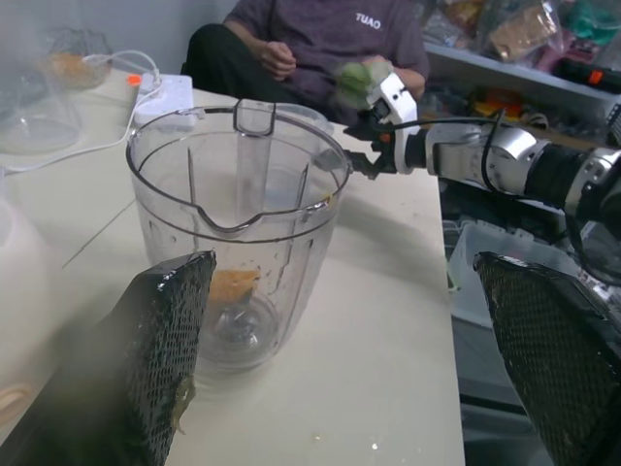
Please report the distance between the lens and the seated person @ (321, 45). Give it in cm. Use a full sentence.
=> From the lens, the seated person @ (321, 45) is about 105.0 centimetres away.
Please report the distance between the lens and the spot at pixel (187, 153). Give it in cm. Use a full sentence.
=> From the lens, the spot at pixel (187, 153) is about 25.9 centimetres away.
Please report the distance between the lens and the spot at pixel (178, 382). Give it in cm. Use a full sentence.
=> From the lens, the spot at pixel (178, 382) is about 7.4 centimetres away.
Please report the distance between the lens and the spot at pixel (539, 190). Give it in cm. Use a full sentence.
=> From the lens, the spot at pixel (539, 190) is about 36.4 centimetres away.
